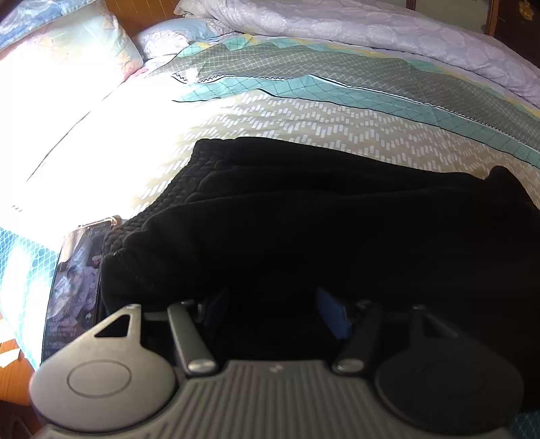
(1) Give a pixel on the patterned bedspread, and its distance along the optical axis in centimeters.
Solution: x=303, y=114, 30.6 centimetres
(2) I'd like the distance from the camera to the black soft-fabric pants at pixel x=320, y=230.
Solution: About 15.4 centimetres.
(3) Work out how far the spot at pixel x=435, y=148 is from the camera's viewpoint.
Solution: 25.9 centimetres or so.
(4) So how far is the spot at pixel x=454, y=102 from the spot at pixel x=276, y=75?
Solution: They're about 34.9 centimetres apart.
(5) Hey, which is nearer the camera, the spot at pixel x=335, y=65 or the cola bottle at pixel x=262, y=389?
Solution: I don't see any cola bottle in this image.
